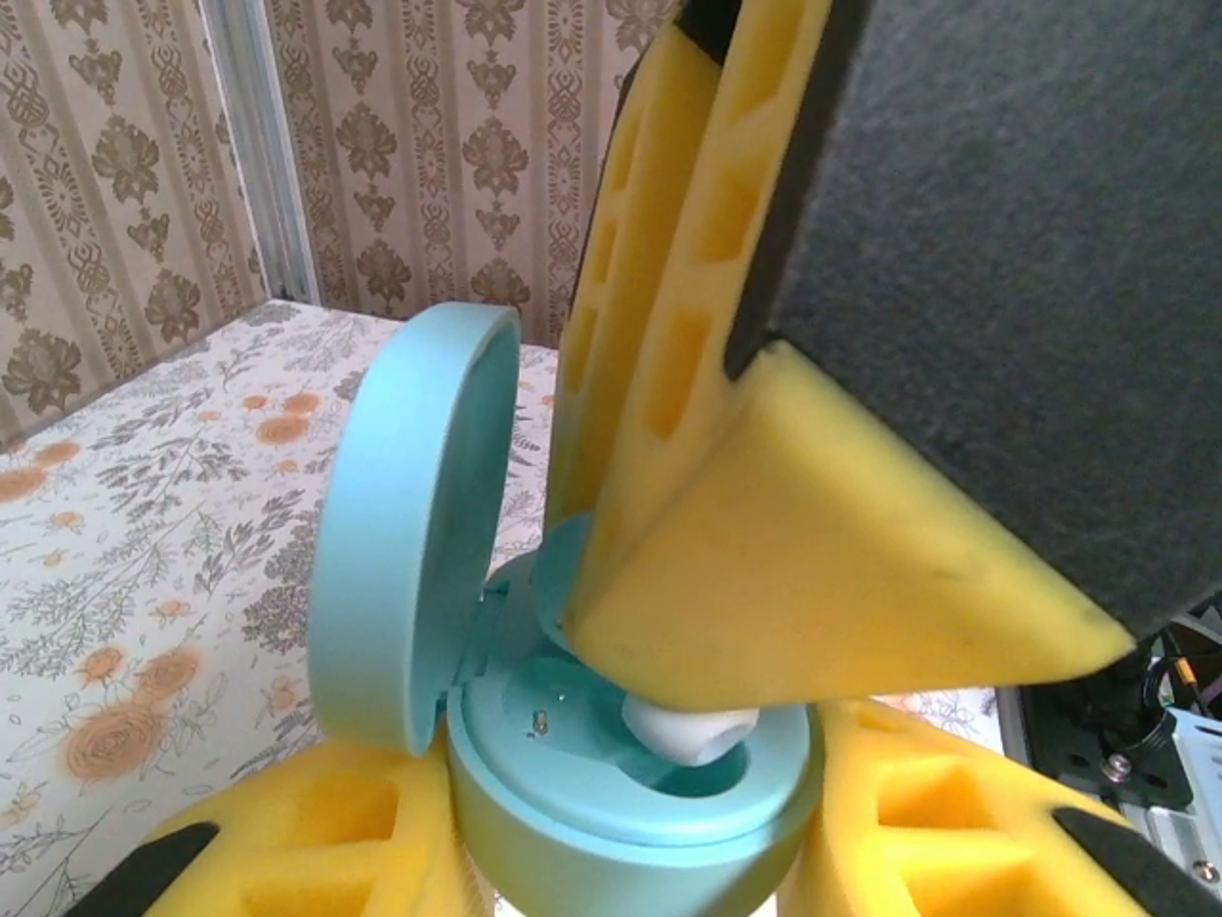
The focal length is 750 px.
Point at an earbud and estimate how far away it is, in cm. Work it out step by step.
Pixel: (690, 740)
Edge pixels: (628, 727), (742, 739)
Size in pixels = √((742 − 628)² + (739 − 727)²) = 115 px
Real size ≈ 1.1 cm
Depth = focal length × real size ÷ size in pixels = 750 × 1.1 ÷ 115 = 7.2 cm
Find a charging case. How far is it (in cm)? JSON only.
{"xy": [579, 822], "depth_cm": 6.1}
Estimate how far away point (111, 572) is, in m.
0.460
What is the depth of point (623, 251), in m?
0.079
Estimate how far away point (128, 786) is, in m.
0.347
